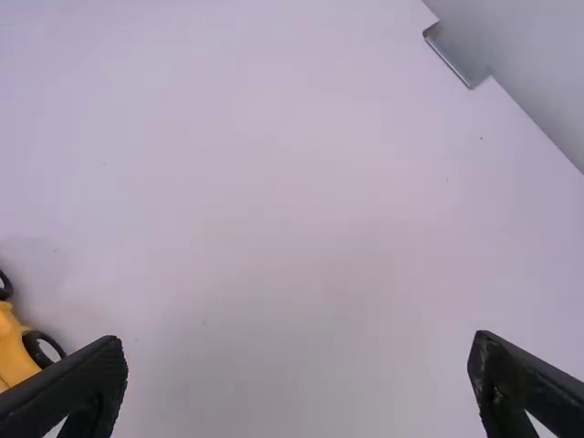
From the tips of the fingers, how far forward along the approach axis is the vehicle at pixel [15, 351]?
4.4 cm
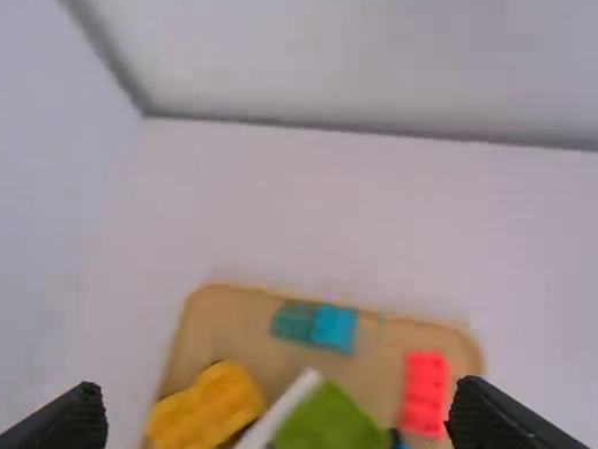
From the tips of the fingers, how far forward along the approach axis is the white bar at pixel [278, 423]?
17.6 cm
